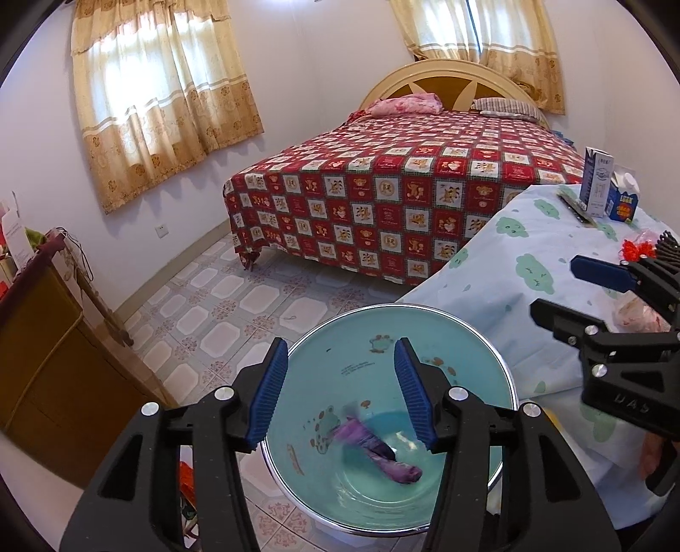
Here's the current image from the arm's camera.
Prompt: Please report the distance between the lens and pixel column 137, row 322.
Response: 1377mm

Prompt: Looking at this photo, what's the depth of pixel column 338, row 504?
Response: 188mm

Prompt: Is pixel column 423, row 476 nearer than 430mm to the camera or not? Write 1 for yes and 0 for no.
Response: 1

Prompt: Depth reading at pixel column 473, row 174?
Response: 595mm

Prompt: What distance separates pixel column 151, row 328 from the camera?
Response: 1308mm

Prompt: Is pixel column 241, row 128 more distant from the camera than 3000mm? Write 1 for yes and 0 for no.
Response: 0

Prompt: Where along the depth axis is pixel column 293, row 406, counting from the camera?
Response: 251mm

